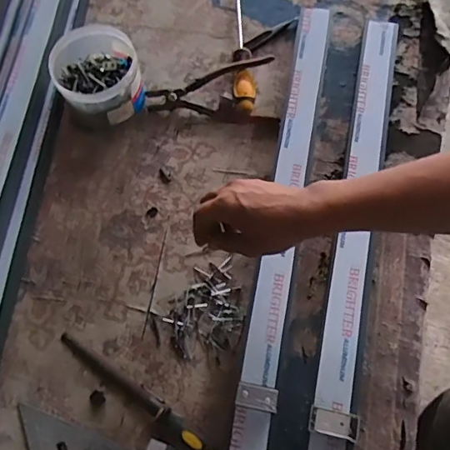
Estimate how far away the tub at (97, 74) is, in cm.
66.1
